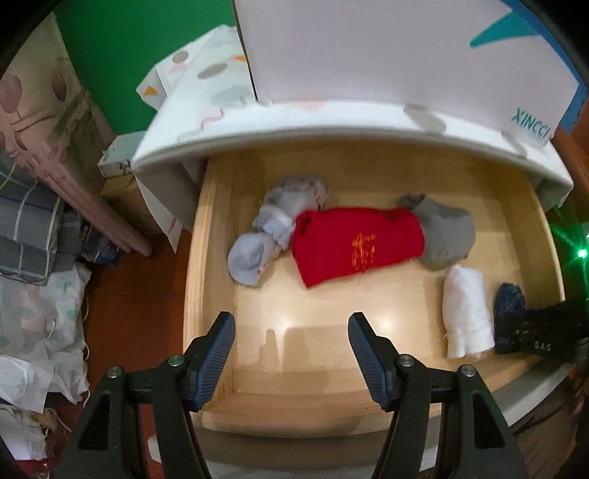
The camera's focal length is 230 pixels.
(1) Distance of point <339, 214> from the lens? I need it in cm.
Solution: 18.9
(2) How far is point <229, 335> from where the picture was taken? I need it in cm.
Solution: 10.4
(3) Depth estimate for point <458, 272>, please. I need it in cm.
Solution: 16.9
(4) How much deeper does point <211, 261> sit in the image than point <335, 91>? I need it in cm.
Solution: 6.0
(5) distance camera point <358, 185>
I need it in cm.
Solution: 25.6
